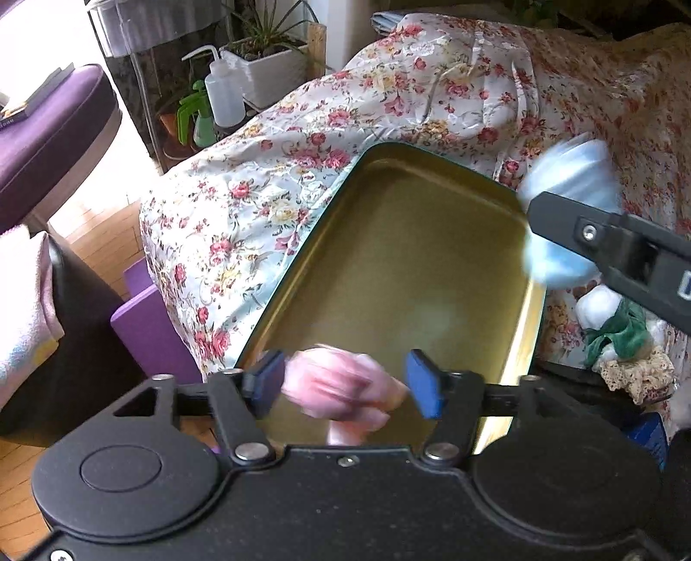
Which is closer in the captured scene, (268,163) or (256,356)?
(256,356)

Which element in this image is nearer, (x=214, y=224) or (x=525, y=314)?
(x=525, y=314)

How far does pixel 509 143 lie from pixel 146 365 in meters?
0.610

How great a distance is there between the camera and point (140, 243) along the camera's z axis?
27.41 inches

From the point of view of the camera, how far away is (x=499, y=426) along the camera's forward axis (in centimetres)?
21.2

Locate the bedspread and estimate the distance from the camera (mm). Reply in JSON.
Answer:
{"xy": [258, 207], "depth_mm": 298}

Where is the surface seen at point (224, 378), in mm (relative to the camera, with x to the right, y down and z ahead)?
(-39, 31, 93)

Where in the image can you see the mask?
[566,181]

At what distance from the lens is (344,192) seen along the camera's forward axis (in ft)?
0.943

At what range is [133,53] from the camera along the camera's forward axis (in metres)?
0.405

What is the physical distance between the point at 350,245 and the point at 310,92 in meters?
0.228

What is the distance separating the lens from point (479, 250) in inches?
11.39

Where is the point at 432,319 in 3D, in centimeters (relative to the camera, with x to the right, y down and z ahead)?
(7.1, 3.2, 26.4)

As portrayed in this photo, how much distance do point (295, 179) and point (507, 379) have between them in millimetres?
274

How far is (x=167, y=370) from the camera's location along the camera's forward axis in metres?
0.464

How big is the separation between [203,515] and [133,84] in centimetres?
98.2

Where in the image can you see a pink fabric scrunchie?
(340, 388)

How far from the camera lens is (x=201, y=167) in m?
0.317

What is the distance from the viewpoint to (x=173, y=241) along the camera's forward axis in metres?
0.296

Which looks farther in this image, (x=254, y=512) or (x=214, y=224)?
(x=214, y=224)

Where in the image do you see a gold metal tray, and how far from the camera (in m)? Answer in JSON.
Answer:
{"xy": [388, 241], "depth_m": 0.290}
